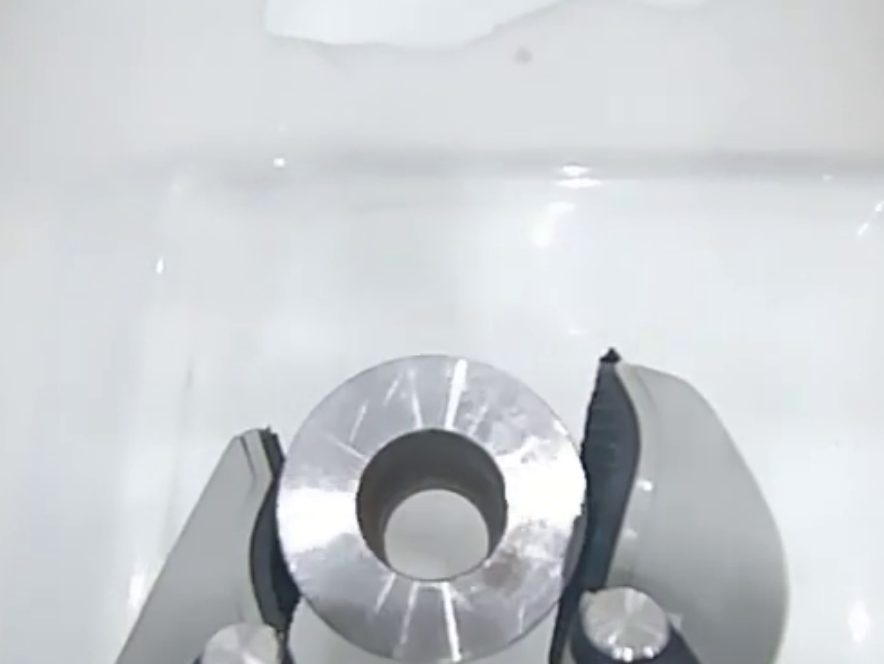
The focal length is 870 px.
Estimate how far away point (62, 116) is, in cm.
17.2
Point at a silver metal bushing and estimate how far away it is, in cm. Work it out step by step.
Pixel: (408, 428)
Edge pixels: (393, 657), (461, 358)
Size in pixels = √((461 - 393)² + (657 - 358)²) = 307 px
Real size ≈ 3.8 cm
Distance from the camera = focal length × real size / size in pixels = 870 × 3.8 / 307 = 10.8 cm
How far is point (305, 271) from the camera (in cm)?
18.8
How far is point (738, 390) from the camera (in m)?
0.179
